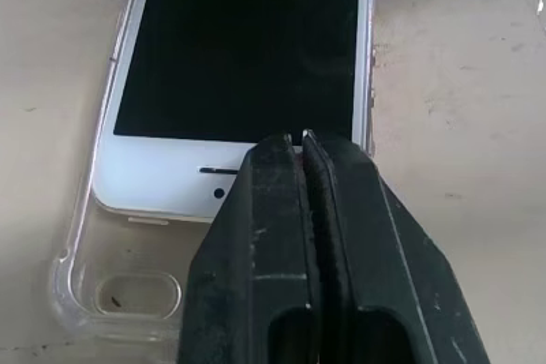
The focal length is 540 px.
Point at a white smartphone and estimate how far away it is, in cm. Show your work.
Pixel: (290, 47)
Edge pixels: (130, 7), (370, 13)
Size in pixels = √((370 - 130)² + (13 - 7)²) = 240 px
Real size ≈ 5.7 cm
Depth = focal length × real size / size in pixels = 540 × 5.7 / 240 = 12.8 cm
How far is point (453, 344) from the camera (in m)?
0.056
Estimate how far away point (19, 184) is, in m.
0.118
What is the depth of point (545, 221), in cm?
10.5
